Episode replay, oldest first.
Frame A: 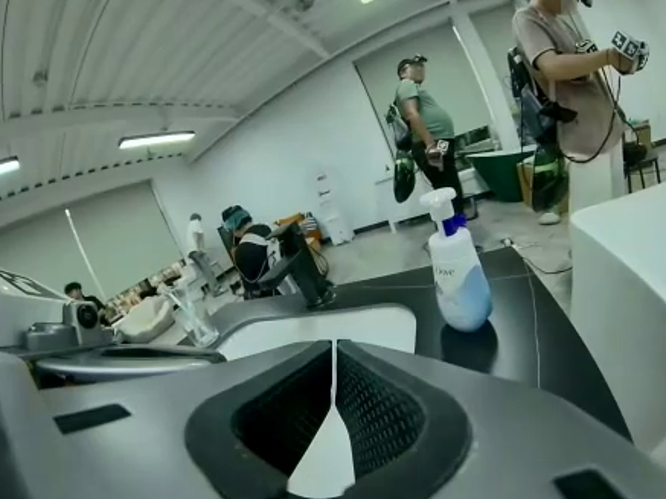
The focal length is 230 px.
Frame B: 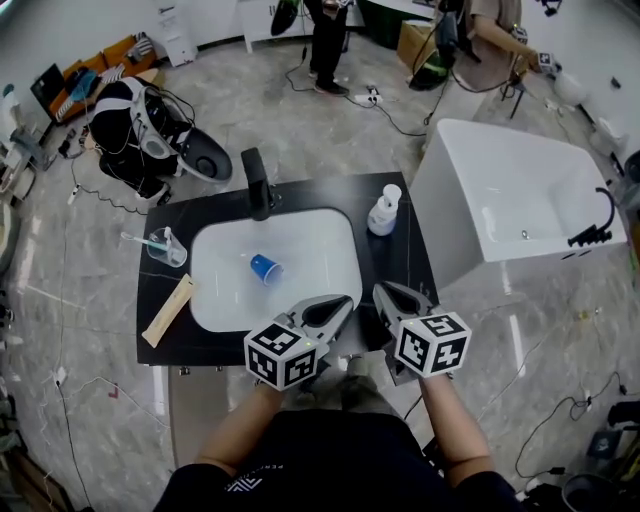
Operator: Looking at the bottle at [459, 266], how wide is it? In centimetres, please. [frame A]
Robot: 4.9 cm
